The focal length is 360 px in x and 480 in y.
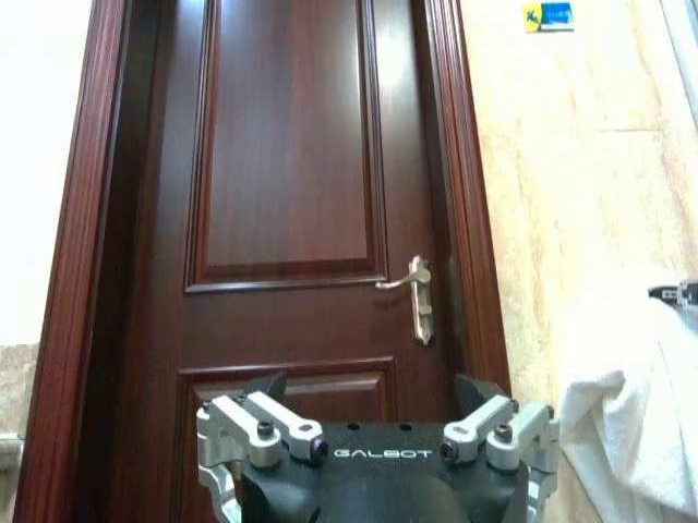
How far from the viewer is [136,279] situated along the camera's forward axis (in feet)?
2.48

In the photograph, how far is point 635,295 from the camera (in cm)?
68.9

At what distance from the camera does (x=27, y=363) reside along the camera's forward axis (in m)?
0.60

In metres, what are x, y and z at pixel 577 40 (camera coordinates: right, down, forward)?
(0.523, -0.398, 0.827)

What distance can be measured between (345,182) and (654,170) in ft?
2.20

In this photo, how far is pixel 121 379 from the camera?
69.9 centimetres

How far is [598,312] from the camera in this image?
68.0cm

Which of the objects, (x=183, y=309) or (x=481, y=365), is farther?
(x=183, y=309)

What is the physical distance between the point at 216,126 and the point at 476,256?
0.64m

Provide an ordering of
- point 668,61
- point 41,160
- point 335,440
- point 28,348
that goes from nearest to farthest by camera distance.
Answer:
point 335,440
point 28,348
point 41,160
point 668,61

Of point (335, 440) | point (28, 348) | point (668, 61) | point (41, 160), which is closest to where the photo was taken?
point (335, 440)

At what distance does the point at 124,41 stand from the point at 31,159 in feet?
0.88

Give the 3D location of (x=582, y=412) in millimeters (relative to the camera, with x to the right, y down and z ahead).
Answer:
(411, 199, 633)

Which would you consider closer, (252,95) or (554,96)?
(554,96)

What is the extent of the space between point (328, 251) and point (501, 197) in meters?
0.38

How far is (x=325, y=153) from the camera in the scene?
2.783 ft

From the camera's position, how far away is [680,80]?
807 millimetres

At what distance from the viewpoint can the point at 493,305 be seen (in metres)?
0.66

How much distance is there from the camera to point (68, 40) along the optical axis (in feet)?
2.58

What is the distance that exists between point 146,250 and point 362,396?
0.53m

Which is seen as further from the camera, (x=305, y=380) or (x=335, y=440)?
(x=305, y=380)

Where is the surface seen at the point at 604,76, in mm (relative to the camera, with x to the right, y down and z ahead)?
(572, -325, 805)

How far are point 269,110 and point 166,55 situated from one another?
29.5 cm
